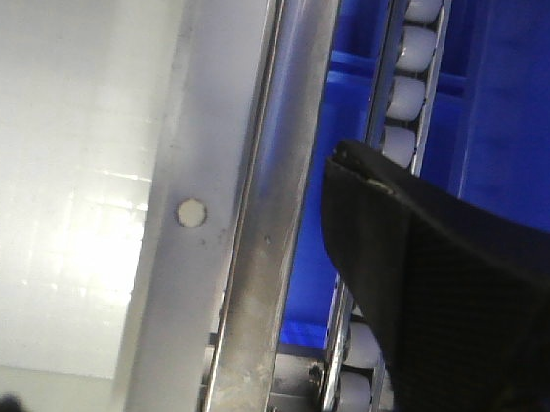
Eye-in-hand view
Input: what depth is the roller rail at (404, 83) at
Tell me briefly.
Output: Roughly 13.3 in.
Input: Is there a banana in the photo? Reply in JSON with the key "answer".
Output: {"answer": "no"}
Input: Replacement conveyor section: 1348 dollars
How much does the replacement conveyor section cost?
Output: The replacement conveyor section costs 1348 dollars.
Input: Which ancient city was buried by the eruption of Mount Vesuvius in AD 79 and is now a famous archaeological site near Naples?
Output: The city of Pompeii was buried by that eruption.
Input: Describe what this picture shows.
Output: A close-up of a metal frame beside a track of small white rollers, with blue plastic behind and a dark object in the foreground at the right.
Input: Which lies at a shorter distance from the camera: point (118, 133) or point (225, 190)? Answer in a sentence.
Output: Point (225, 190) is closer to the camera.
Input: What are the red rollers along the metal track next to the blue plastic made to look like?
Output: The rollers are white, not red.
